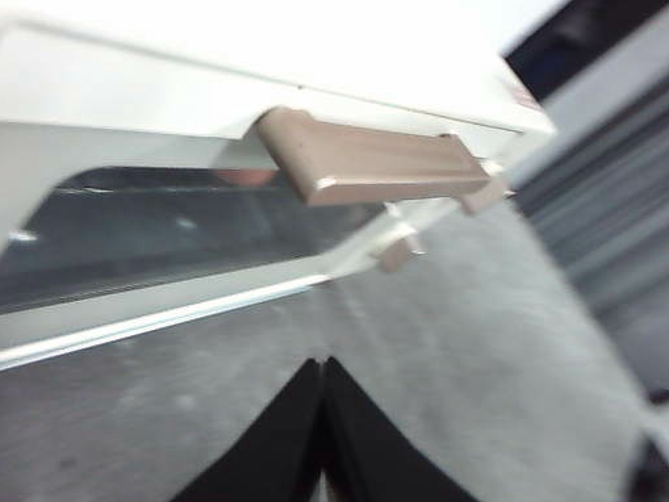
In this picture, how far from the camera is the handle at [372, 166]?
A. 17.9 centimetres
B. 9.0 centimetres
A. 17.9 centimetres
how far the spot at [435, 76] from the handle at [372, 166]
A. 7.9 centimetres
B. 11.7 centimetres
A. 7.9 centimetres
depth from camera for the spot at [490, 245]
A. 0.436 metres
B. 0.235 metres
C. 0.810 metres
C. 0.810 metres
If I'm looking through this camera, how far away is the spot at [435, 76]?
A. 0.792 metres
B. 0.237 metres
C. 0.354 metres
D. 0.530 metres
B. 0.237 metres
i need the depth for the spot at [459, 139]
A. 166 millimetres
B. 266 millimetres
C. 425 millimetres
B. 266 millimetres
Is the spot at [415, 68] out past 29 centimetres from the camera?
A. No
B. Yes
A. No
